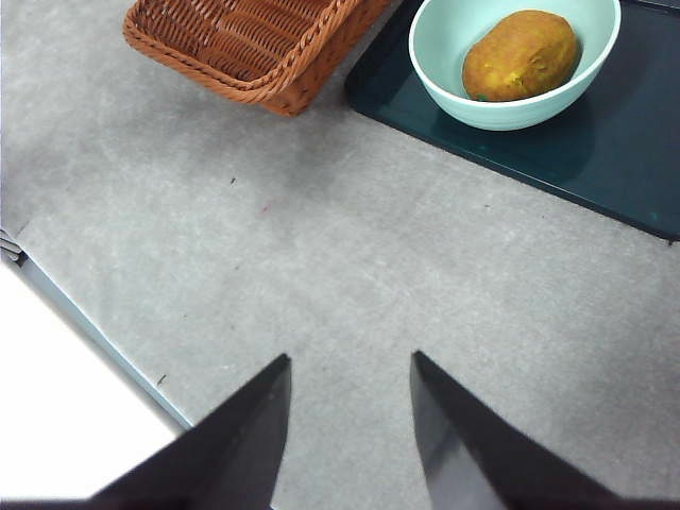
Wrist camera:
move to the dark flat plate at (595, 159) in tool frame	152 mm right / 18 mm up / 194 mm forward
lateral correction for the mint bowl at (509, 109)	Right
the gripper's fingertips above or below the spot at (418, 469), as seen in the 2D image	Above
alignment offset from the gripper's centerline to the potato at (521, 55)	103 mm right / 78 mm up
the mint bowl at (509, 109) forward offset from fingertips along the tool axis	176 mm
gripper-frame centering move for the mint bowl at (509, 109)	90 mm right / 50 mm up
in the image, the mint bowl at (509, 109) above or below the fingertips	Above
